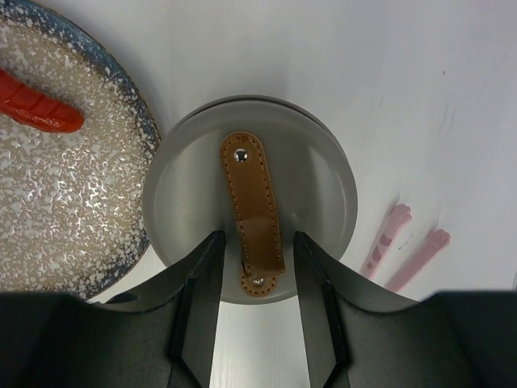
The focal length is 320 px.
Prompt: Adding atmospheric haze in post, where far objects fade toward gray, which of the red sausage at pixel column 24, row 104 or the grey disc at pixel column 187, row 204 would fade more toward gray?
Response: the red sausage

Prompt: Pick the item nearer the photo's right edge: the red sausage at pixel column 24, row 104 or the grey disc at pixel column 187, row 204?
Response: the grey disc

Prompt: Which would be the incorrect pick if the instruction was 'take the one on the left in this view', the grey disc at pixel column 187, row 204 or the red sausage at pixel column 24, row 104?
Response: the grey disc

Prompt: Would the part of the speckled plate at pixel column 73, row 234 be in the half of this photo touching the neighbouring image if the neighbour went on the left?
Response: yes

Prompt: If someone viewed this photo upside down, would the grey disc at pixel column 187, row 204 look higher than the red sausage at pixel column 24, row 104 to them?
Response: yes

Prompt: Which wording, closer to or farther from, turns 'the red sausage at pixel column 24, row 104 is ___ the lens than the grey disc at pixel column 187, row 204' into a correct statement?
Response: farther from

